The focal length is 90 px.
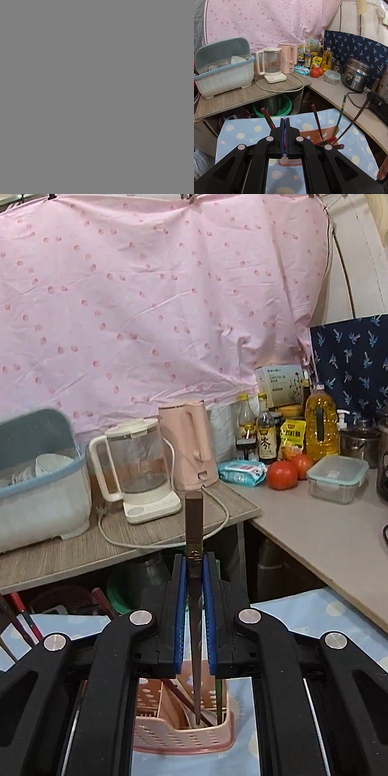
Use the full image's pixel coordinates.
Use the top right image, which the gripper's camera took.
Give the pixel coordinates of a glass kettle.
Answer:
[272, 64]

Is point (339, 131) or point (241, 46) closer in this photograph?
point (339, 131)

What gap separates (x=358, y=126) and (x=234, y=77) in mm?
777

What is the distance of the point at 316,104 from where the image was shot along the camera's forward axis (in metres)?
0.828

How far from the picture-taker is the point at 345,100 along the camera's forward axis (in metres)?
0.226

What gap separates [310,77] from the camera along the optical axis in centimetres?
79.9

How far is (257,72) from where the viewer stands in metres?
0.607

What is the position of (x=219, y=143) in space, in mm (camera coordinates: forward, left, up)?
(269, 307, -207)

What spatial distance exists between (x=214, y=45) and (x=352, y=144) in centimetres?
95.2

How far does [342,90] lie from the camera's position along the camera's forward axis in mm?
674

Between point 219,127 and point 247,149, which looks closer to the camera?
point 247,149

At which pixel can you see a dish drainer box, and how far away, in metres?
(223,71), 0.369 metres

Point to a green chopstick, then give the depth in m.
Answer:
(341, 115), 0.237 m

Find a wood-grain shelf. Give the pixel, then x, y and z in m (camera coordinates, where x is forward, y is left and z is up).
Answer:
(237, 98), at (0.443, 0.294, -0.010)

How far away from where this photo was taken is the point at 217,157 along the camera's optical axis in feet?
0.701

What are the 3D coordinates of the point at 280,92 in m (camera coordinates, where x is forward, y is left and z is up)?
(0.526, 0.062, 0.028)

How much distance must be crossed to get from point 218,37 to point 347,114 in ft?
3.322

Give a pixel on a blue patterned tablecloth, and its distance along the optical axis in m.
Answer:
(243,134), 0.341 m

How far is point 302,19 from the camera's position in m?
0.718

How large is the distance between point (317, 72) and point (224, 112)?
89.3cm

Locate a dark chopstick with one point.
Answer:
[353, 121]

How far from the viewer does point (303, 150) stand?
0.065 metres
